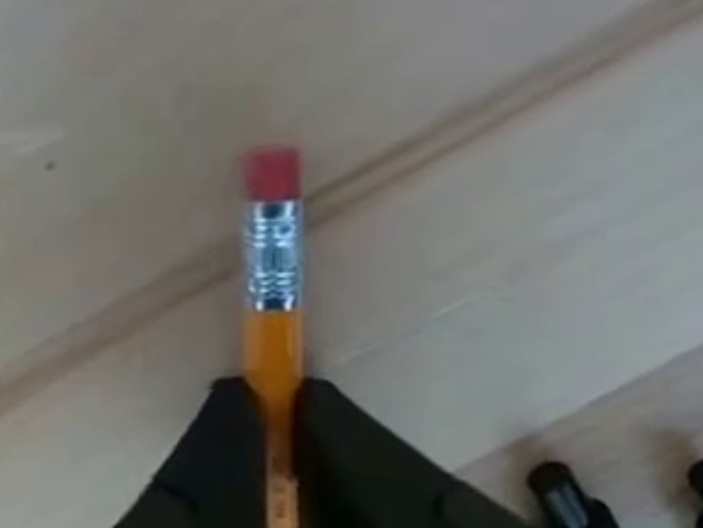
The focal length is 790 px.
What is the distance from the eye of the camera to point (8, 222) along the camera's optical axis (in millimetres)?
82

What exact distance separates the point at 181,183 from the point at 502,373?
43 millimetres

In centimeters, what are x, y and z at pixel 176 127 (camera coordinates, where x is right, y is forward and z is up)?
(-1.8, 8.1, 1.4)

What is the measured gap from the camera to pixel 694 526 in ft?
0.349

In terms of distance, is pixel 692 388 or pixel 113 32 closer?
pixel 113 32

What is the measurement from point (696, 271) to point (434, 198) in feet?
0.103

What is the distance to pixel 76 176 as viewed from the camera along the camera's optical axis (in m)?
0.081

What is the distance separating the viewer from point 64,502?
0.092 meters

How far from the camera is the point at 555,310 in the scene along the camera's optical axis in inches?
3.71

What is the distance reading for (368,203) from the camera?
87mm

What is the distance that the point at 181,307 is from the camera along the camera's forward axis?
0.283ft

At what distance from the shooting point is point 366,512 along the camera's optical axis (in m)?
0.070

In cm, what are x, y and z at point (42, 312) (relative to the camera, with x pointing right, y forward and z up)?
(-3.5, 8.4, -0.5)

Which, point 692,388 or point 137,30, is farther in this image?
point 692,388

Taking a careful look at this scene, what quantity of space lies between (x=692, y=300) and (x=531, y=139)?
27mm

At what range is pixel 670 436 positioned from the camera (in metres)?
0.102

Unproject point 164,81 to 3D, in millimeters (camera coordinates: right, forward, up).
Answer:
(-19, 79, 19)
